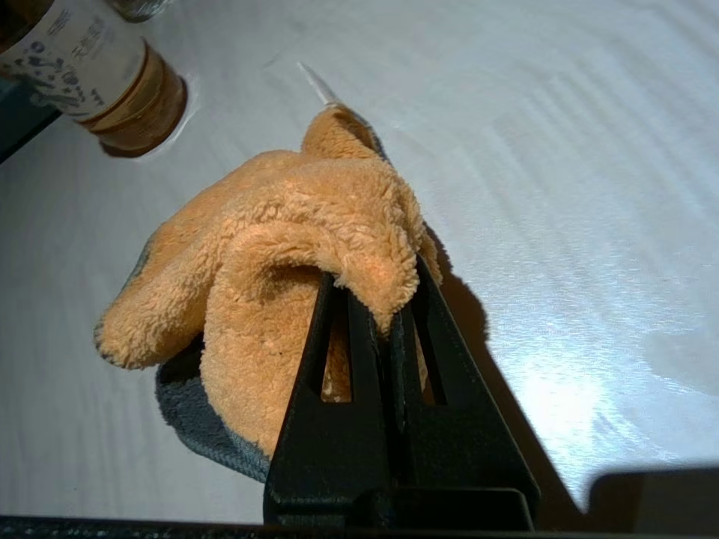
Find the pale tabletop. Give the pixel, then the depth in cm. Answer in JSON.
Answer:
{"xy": [598, 188], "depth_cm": 19.0}

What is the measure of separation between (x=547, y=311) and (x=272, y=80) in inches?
8.08

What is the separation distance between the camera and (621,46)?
20.8cm

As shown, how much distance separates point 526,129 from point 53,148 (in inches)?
13.73

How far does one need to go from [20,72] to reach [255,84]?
12.3 centimetres

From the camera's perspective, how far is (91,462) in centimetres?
24.0

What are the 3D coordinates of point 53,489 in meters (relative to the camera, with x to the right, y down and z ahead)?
(-0.162, 0.117, 0.244)

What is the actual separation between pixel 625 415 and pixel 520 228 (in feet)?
0.250

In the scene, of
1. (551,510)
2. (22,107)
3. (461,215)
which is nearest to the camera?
(551,510)

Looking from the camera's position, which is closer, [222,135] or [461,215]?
[461,215]

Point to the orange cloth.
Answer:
(268,247)

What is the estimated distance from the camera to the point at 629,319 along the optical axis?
170 mm

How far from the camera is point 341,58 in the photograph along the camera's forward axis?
27.2 centimetres

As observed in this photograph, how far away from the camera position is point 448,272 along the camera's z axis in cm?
20.2

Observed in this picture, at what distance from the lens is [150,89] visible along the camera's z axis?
28.1 cm

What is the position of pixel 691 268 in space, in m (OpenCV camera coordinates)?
(0.111, 0.000, 0.169)

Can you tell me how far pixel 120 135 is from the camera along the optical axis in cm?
28.4

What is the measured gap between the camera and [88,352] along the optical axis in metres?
0.269

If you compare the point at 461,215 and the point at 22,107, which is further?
the point at 22,107
